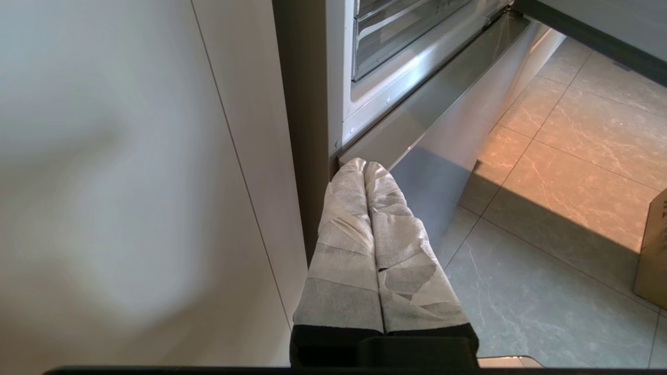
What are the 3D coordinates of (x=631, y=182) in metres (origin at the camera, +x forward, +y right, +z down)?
(1.467, 1.286, -0.030)

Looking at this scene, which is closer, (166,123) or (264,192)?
(166,123)

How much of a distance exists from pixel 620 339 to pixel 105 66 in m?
1.44

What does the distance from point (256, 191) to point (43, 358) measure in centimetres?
19.5

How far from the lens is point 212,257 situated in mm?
316

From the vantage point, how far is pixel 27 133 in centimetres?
15.4

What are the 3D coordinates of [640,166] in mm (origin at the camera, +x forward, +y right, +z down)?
(1533, 1381, -105)

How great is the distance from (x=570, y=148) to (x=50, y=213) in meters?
1.91

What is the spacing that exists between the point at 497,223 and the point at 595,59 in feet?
5.16

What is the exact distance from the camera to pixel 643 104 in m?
1.83

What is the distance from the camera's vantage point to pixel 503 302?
1.12 meters

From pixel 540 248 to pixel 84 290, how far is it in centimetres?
139.6

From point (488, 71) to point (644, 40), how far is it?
26.6cm

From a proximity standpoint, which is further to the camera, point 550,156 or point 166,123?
point 550,156

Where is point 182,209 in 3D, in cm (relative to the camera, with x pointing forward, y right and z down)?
(25.7, -11.9, 1.5)

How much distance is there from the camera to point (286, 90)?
33.4 centimetres

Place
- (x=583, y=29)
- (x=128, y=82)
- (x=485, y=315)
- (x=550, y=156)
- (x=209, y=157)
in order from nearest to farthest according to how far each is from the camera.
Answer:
(x=128, y=82)
(x=209, y=157)
(x=583, y=29)
(x=485, y=315)
(x=550, y=156)

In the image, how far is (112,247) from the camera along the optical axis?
0.721ft

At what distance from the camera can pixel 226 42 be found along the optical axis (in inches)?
8.88

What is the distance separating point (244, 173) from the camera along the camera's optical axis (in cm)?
30.5

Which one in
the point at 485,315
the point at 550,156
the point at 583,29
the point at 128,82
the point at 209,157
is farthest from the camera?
the point at 550,156

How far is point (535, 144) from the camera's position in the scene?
161.7 centimetres

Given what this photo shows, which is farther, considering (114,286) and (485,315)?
(485,315)
